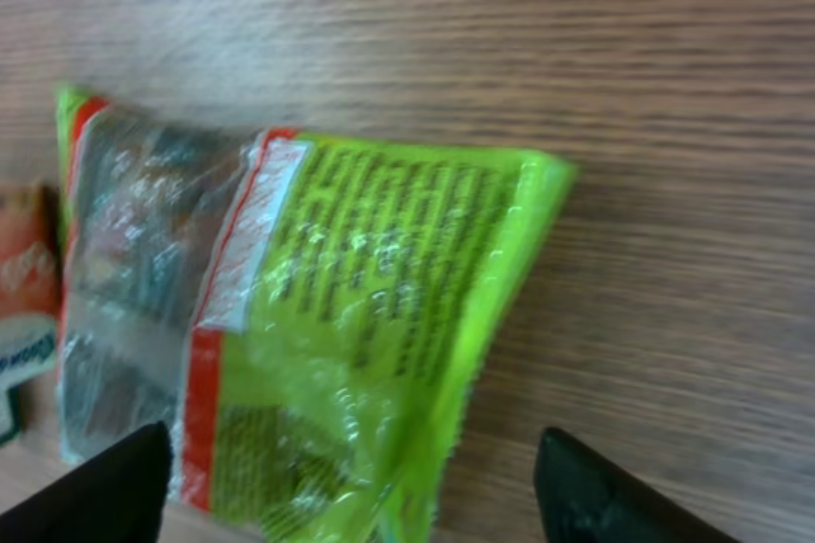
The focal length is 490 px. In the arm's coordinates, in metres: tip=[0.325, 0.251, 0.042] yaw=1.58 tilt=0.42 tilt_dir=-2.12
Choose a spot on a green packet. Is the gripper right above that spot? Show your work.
Green packet: at (379, 234)
Spot straight below the gripper: (380, 408)
Gap right in the image ≈ -0.002 m
Gap up in the image ≈ 0.039 m
Image right, in the arm's axes = (cos(yaw), sin(yaw)) = (cos(1.58), sin(1.58)) = (-0.009, 1.000)
Image up, in the arm's axes = (-sin(yaw), cos(yaw)) = (-1.000, -0.009)
Move = gap right × image right + gap up × image up = -0.002 × (-0.009, 1.000) + 0.039 × (-1.000, -0.009) = (-0.039, -0.002) m
New position = tip + move = (0.325, 0.251) + (-0.039, -0.002) = (0.286, 0.249) m
Length of the move = √((-0.039)² + (-0.002)²) = 0.039 m
Lined up (within 0.02 m)? 0.039 ≥ 0.02, so no
